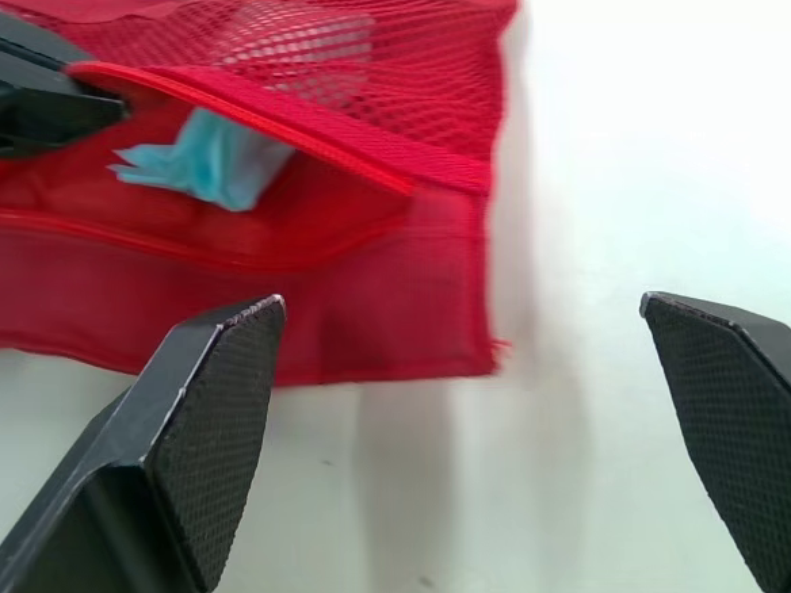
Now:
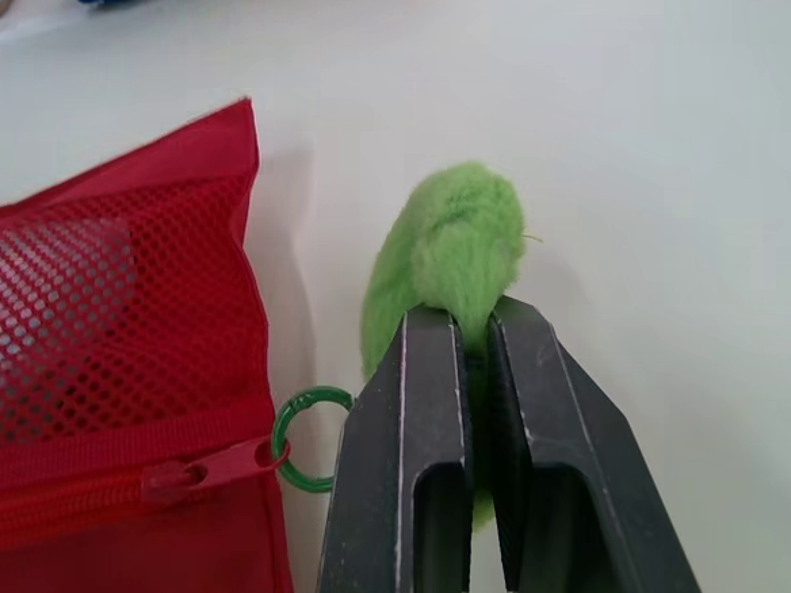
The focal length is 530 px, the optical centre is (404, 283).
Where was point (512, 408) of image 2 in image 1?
on the gripper
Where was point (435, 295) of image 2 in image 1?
out of view
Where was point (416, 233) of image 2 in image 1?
out of view
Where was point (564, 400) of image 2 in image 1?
on the gripper
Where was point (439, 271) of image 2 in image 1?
out of view
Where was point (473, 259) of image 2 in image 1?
out of view
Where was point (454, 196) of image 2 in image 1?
out of view
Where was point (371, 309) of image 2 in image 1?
out of view
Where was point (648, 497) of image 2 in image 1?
on the gripper
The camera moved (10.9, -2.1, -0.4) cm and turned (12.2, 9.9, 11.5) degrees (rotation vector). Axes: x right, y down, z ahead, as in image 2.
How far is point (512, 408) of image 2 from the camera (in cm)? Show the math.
Match in image 1: it moves with the camera, so can't triangulate
Estimated depth ≈ 6.5 cm
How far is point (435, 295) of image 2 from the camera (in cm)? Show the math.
Match in image 1: out of view, so can't triangulate
Estimated depth ≈ 8.5 cm
